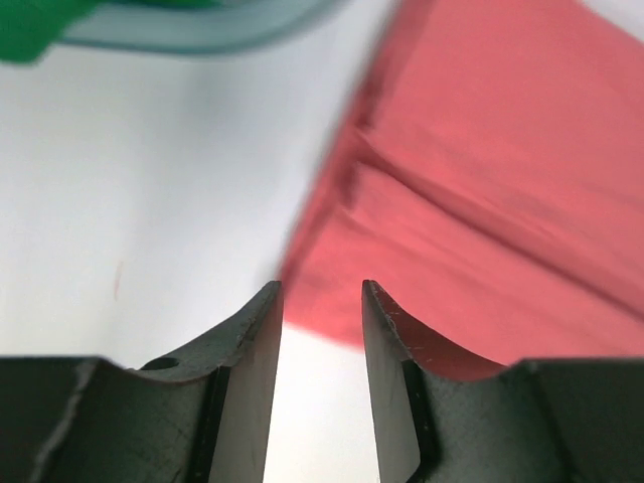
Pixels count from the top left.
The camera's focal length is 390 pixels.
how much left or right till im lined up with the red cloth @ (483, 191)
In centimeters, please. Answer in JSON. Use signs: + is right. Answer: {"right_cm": 9.6}
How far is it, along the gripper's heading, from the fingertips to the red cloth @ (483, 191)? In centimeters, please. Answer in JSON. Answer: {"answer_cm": 8.5}
